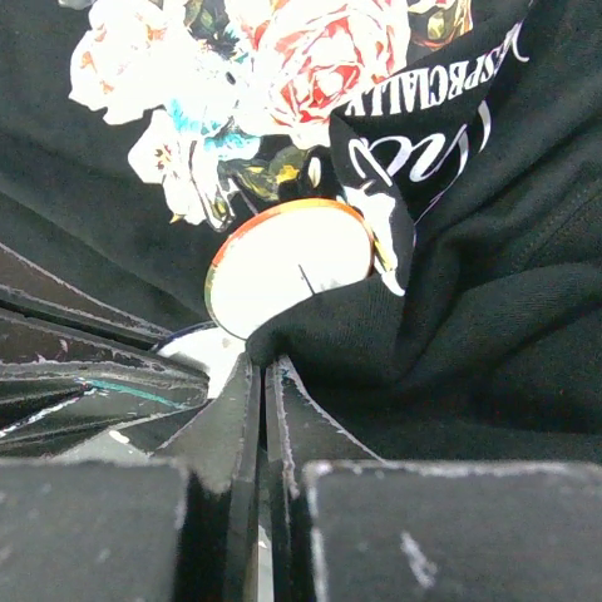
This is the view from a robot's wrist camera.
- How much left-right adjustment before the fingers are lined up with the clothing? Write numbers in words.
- right by nine centimetres
